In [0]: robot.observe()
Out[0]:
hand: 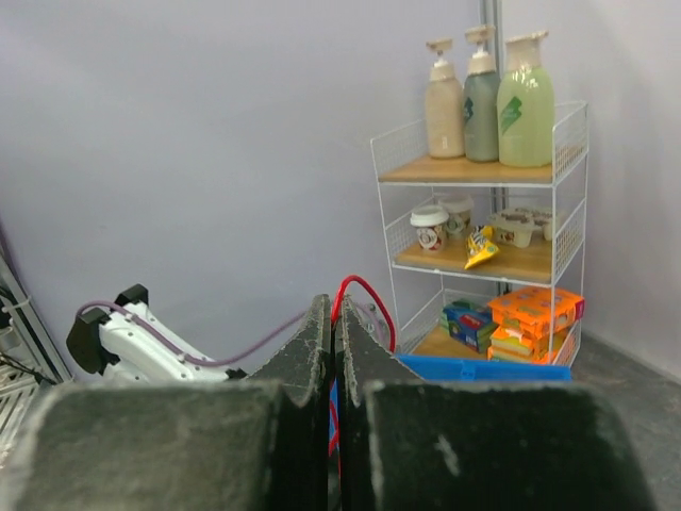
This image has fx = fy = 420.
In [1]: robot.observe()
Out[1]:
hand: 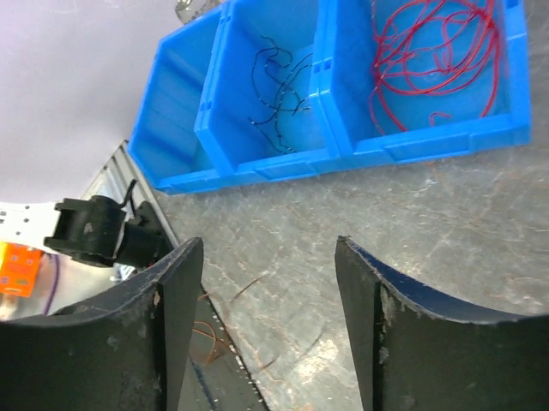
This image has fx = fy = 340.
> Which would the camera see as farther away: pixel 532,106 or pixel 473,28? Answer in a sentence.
Looking at pixel 532,106 and pixel 473,28, the one further back is pixel 473,28.
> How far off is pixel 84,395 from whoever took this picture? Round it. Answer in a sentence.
The distance from the camera to pixel 84,395 comes out to 6cm.
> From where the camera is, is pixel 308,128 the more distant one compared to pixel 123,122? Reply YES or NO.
NO
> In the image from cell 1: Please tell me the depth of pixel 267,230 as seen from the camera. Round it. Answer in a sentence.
The estimated depth of pixel 267,230 from the camera is 42cm.
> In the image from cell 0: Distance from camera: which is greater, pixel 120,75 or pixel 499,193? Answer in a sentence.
In terms of distance to the camera, between pixel 120,75 and pixel 499,193 the larger belongs to pixel 499,193.
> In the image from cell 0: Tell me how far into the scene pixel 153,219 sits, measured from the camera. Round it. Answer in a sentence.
Pixel 153,219 sits 75cm from the camera.
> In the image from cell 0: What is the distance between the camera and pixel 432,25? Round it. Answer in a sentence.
Measured from the camera, pixel 432,25 is 83cm away.
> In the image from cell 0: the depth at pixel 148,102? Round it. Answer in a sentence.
Seen from the camera, pixel 148,102 lies at a depth of 69cm.
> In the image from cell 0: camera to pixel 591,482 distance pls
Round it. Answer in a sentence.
Relative to the camera, pixel 591,482 sits at a depth of 3cm.
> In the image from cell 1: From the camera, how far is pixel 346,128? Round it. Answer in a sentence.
The camera sees pixel 346,128 at a depth of 31cm.
